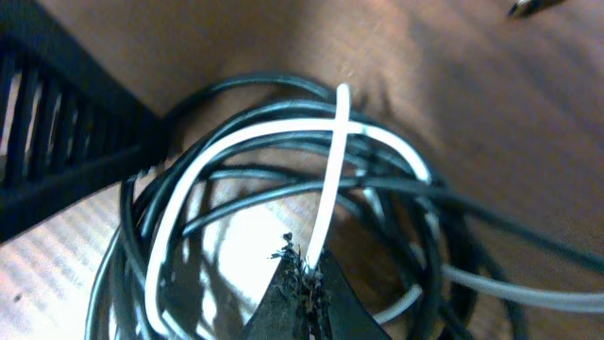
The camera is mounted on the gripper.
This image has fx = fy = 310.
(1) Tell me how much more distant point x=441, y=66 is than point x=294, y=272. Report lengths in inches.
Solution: 1.3 in
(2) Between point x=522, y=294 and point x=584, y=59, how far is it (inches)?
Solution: 3.5 in
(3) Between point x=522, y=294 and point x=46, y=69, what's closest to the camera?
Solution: point x=46, y=69
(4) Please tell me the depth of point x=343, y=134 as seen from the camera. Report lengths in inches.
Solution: 3.9 in
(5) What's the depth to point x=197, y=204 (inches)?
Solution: 4.6 in
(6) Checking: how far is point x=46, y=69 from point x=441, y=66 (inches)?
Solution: 4.8 in
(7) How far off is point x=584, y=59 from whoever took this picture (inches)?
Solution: 4.5 in
